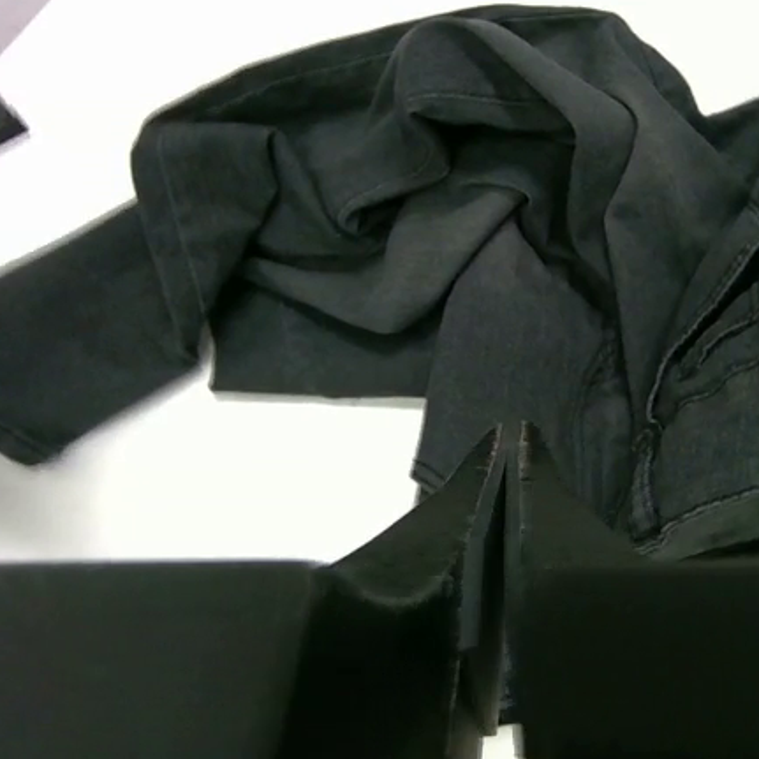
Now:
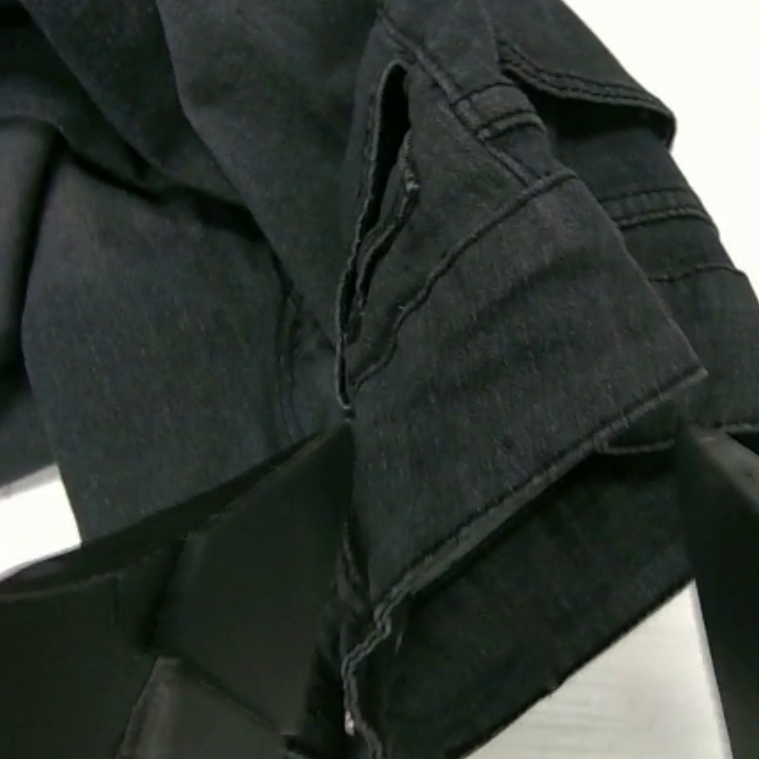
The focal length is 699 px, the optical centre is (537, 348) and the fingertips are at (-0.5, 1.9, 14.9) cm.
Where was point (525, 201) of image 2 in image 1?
out of view
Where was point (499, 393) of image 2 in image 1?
out of view
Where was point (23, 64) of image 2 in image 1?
[522, 161]
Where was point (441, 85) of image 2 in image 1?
out of view
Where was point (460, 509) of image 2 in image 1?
[745, 482]
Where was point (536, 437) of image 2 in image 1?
out of view
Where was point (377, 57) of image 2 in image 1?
[751, 230]
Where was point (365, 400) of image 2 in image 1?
[688, 413]
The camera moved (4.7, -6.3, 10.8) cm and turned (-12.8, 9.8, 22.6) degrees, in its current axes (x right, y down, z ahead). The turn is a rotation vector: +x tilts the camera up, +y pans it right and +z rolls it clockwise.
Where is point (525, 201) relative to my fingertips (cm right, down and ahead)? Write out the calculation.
Same point in image 1: out of view, so can't triangulate
Depth by eye ≈ 14.6 cm
Right of the camera = (x − centre x) × depth ÷ focal length = (525 − 537) × 14.6 ÷ 699 = -0.3 cm
Down from the camera = (y − centre y) × depth ÷ focal length = (201 − 348) × 14.6 ÷ 699 = -3.1 cm
Offset = (right, down, depth) − fingertips = (-0.3, -3.1, 14.6) − (-0.5, 1.9, 14.9) = (0.2, -5.0, -0.3) cm
Between the fingers? no
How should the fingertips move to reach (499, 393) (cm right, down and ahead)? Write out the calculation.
Same point in image 1: out of view, so can't triangulate
Depth by eye ≈ 14.3 cm
Right of the camera = (x − centre x) × depth ÷ focal length = (499 − 537) × 14.3 ÷ 699 = -0.8 cm
Down from the camera = (y − centre y) × depth ÷ focal length = (393 − 348) × 14.3 ÷ 699 = 0.9 cm
Offset = (right, down, depth) − fingertips = (-0.8, 0.9, 14.3) − (-0.5, 1.9, 14.9) = (-0.3, -1.0, -0.6) cm
Between the fingers? maybe
